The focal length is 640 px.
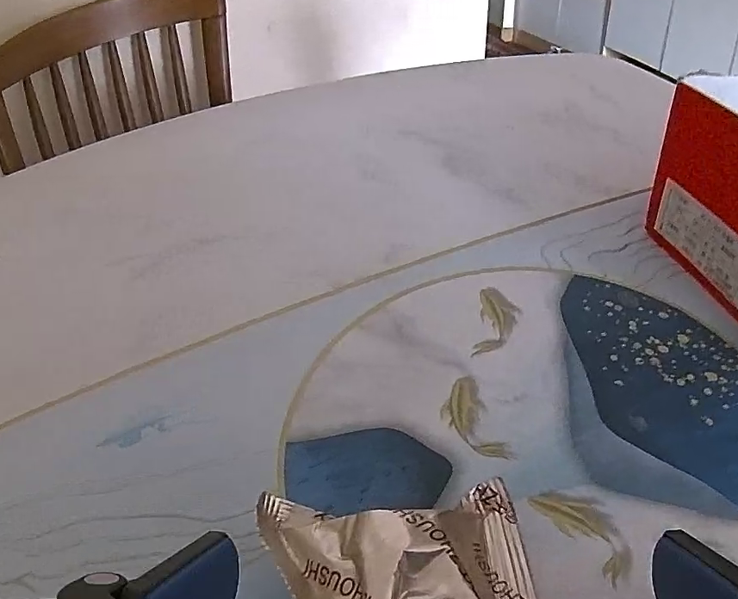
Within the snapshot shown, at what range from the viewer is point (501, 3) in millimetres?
2986

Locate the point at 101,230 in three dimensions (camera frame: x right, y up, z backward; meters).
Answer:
(-0.187, 0.052, -0.423)

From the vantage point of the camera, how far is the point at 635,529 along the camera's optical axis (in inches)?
9.17

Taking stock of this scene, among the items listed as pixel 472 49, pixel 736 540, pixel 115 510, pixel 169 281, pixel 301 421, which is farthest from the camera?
pixel 472 49

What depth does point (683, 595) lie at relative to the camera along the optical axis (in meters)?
0.108

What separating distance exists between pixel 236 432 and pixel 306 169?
242 millimetres

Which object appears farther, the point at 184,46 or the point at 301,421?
the point at 184,46

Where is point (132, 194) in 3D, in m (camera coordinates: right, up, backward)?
(-0.177, 0.081, -0.456)

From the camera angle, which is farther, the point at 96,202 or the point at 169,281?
the point at 96,202

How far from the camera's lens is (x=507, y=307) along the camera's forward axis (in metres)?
0.342

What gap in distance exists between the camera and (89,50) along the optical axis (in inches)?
39.08

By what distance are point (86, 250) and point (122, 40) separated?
795 millimetres

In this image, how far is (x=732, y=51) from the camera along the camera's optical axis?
6.439 ft

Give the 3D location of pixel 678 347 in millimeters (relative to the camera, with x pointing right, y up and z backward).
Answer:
(163, -22, -314)

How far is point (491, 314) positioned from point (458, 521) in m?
0.158

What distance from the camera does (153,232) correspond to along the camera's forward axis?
1.361 ft

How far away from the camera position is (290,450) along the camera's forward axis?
0.275 meters

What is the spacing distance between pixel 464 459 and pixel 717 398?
0.445ft

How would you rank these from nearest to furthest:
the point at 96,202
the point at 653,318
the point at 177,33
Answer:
the point at 653,318
the point at 96,202
the point at 177,33

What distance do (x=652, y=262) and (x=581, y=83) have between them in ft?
1.031

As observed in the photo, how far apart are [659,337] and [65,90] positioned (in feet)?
3.349

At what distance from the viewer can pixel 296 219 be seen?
1.368ft
